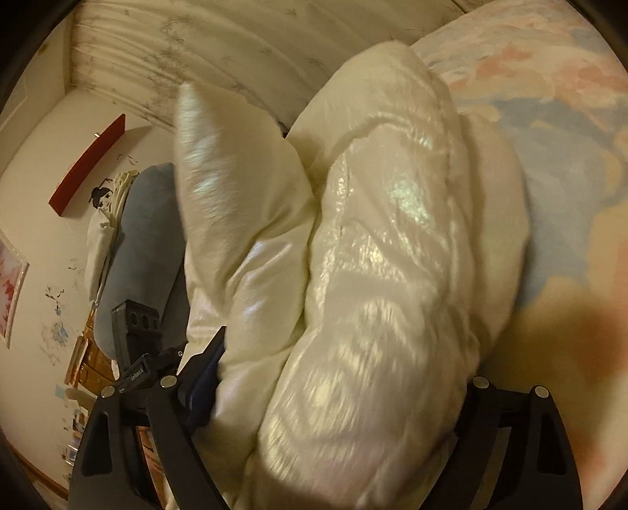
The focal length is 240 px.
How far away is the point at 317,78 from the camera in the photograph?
3.137 feet

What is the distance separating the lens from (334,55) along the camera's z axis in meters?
0.827

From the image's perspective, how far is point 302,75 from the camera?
0.962m

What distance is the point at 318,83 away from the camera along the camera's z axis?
0.981 metres
